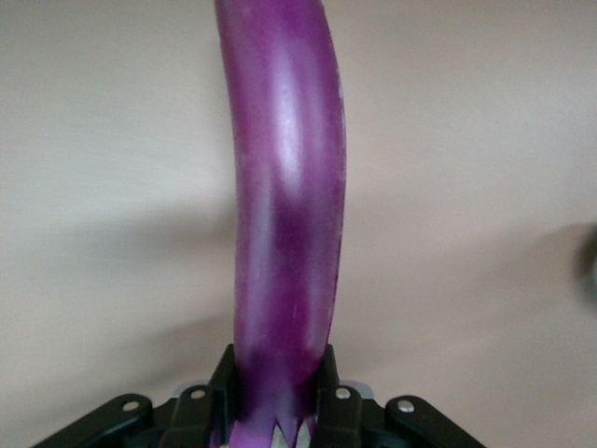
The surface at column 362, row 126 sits 8.6 in from the camera.
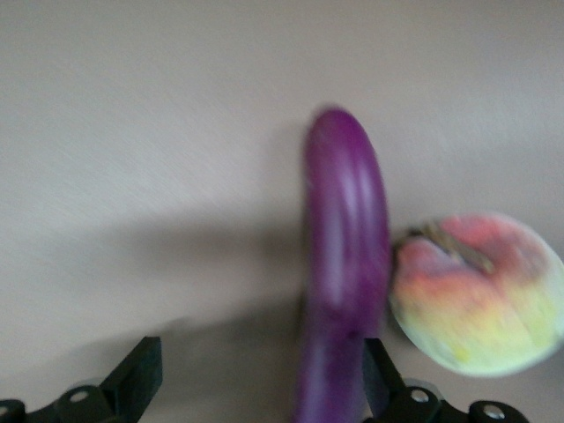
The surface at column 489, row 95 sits 8.8 in from the camera.
